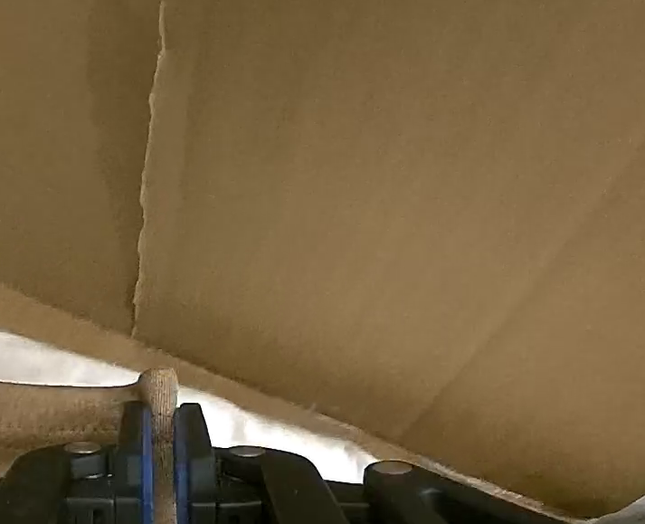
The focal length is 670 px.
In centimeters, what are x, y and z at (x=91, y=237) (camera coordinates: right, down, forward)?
(-8.2, -0.9, 23.2)

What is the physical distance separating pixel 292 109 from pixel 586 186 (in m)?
0.077

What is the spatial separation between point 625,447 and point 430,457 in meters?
0.077

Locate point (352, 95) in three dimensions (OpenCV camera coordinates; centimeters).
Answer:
(0.8, -4.0, 16.1)

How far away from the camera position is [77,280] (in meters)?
0.248

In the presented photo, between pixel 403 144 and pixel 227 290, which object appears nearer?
pixel 403 144

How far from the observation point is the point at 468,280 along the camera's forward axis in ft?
0.633

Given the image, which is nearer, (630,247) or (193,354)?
(630,247)

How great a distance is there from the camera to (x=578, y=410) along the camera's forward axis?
21.9cm

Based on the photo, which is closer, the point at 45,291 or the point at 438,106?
the point at 438,106

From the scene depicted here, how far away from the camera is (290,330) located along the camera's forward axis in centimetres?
22.9

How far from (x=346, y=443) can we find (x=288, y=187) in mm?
103

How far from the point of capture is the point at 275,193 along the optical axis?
19.1 cm

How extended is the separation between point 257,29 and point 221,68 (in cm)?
1.6

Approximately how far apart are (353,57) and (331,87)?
0.011 metres

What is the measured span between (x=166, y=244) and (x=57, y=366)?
0.200ft

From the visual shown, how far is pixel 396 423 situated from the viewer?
246 mm

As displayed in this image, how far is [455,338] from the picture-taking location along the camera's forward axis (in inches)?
8.31

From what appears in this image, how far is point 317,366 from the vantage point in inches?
9.34

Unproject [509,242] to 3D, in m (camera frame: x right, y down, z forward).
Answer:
(0.051, -0.005, 0.179)

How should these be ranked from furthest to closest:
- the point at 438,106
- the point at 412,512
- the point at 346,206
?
the point at 346,206 > the point at 438,106 > the point at 412,512

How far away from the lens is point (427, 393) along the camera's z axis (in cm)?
23.2

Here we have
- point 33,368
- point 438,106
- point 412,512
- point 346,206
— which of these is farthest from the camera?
point 33,368
